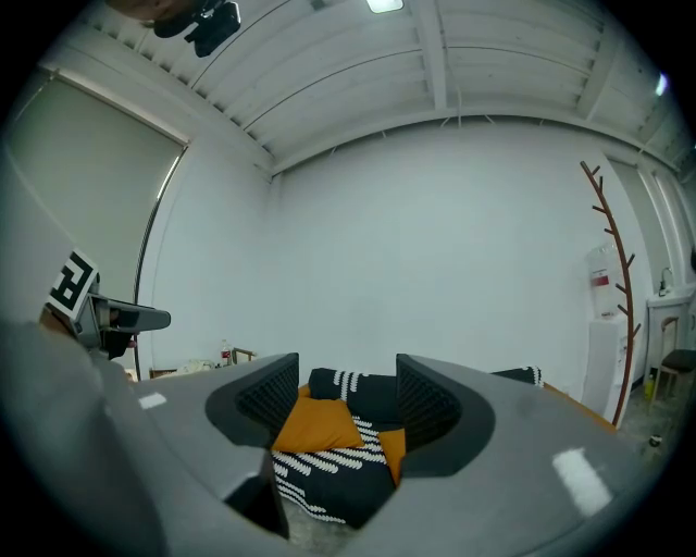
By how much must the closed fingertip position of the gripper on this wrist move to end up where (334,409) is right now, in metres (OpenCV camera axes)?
(-0.062, 0.744, 0.708)

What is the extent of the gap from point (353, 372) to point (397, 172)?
1614 mm

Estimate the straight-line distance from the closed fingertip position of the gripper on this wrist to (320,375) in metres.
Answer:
1.229

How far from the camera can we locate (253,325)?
141.7cm

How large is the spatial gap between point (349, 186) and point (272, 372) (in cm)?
158.3

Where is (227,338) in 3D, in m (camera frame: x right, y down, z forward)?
(-0.991, 0.534, 1.156)

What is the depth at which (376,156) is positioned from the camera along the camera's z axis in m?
1.347

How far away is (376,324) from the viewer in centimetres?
108.3

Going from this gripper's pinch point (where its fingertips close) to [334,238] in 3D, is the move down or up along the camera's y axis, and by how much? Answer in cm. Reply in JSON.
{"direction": "up", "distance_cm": 35.9}

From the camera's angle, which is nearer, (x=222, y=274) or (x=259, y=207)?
(x=222, y=274)

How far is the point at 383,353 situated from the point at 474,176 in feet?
4.847

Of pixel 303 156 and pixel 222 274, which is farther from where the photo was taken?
pixel 303 156

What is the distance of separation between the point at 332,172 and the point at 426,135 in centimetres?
100.0

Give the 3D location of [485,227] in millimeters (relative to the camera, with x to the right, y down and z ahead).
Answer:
(940, -320, 890)

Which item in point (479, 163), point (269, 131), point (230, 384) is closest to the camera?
point (230, 384)

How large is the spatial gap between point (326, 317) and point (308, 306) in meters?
0.197

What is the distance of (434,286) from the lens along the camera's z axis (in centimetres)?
97.7

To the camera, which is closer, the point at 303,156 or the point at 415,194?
the point at 415,194

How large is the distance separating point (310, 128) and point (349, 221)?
1.163 m

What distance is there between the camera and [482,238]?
89.2 centimetres

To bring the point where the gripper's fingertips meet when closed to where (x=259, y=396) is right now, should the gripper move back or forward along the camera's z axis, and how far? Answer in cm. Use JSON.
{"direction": "back", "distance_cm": 5.1}

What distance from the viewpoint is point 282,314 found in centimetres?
142.9

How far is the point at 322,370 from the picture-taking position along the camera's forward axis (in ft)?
3.739

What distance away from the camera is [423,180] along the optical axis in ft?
3.693

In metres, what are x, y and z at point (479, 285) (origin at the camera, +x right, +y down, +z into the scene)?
(0.829, 0.064, 0.861)

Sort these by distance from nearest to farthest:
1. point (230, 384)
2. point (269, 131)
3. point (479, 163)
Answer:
1. point (230, 384)
2. point (479, 163)
3. point (269, 131)

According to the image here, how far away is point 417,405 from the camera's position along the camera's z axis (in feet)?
0.211
